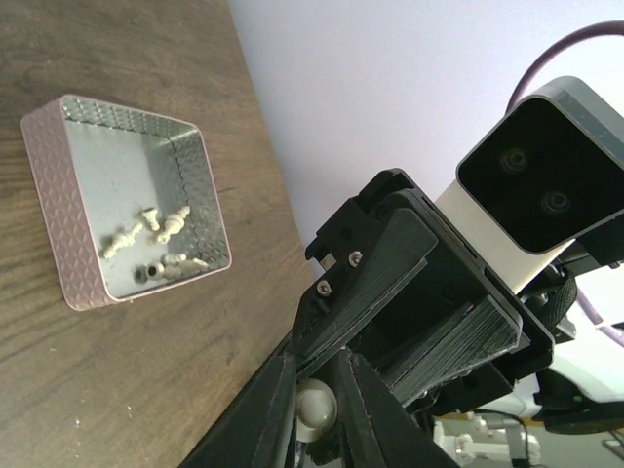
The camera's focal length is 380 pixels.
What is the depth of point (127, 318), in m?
0.362
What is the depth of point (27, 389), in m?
0.274
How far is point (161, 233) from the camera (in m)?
0.413
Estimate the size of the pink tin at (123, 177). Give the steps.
Physical size: about 18.3 cm
Endpoints: (104, 102), (152, 292)
Size in the image = sqrt((152 - 104)^2 + (292 - 102)^2) = 196 px
